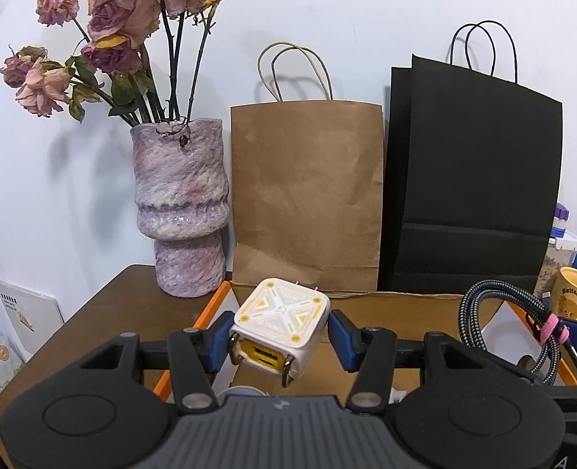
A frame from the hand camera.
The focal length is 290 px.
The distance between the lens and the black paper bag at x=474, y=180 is 0.296 m.
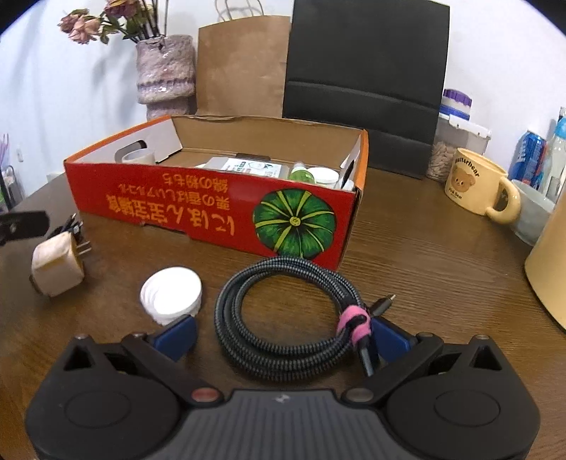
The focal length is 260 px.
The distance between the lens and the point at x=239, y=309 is 0.163 m.
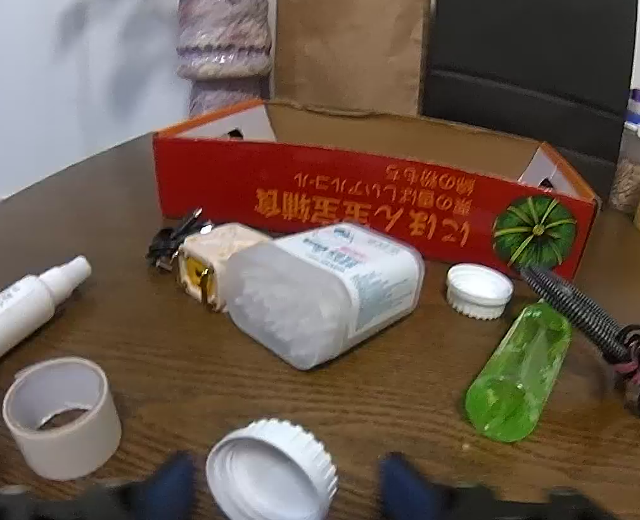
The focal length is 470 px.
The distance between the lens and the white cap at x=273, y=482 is 0.136 m.
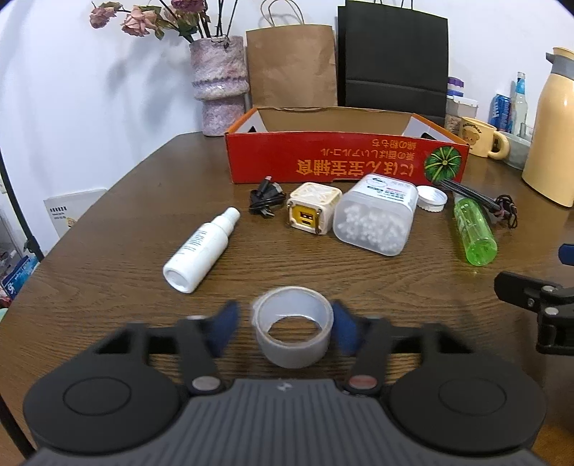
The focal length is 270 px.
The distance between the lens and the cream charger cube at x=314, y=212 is 0.240 m.
